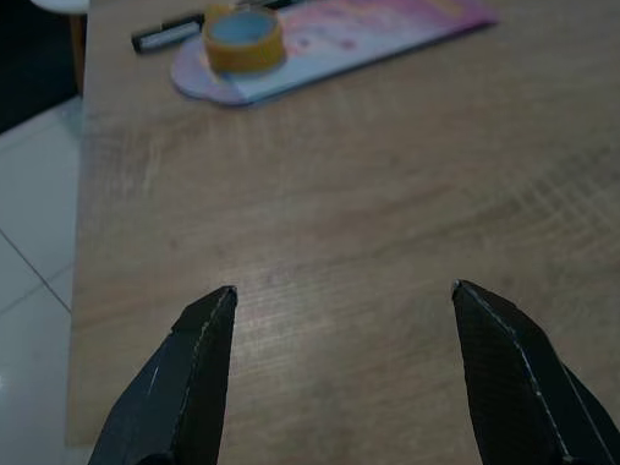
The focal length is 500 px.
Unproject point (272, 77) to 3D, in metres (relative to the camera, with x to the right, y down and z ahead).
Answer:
(-0.021, -0.084, 0.279)

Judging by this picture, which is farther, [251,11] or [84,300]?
[251,11]

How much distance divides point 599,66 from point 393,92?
10.9cm

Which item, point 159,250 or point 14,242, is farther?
point 14,242

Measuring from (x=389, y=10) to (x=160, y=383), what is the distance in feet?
0.989

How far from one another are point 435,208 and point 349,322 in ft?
0.211

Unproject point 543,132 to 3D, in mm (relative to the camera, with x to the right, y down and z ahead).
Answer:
(107, -46, 236)

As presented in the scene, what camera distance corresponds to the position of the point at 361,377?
16.0 centimetres

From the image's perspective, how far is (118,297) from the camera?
18.9 cm

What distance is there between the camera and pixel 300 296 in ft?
0.598

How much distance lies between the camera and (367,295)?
0.181 meters

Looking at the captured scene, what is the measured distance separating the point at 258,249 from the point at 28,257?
42.26 inches

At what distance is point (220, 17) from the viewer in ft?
0.973

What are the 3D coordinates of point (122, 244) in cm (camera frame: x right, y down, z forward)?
(-7.7, 0.5, 20.7)

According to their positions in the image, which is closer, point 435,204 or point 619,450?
point 619,450

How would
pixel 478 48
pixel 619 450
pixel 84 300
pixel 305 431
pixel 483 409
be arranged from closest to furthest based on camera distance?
pixel 619 450 < pixel 483 409 < pixel 305 431 < pixel 84 300 < pixel 478 48

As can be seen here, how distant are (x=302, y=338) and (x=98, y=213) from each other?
112mm

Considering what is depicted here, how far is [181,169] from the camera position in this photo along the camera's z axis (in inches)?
9.31

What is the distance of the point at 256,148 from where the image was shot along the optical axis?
24.3cm

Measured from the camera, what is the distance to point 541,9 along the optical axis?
317 millimetres

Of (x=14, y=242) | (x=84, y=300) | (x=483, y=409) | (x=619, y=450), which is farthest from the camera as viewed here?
(x=14, y=242)

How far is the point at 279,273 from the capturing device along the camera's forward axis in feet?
0.626

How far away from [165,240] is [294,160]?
0.226 feet
